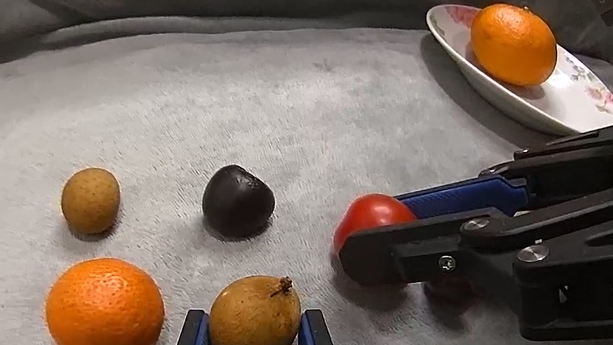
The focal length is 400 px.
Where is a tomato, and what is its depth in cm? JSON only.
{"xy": [372, 211], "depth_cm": 13.3}
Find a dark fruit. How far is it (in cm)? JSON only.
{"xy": [238, 202], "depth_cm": 14.6}
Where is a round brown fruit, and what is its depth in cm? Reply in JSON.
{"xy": [253, 319], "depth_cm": 10.6}
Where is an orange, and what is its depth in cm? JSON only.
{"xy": [105, 310], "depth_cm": 10.2}
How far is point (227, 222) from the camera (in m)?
0.148
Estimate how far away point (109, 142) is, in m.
0.185
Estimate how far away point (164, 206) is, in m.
0.163
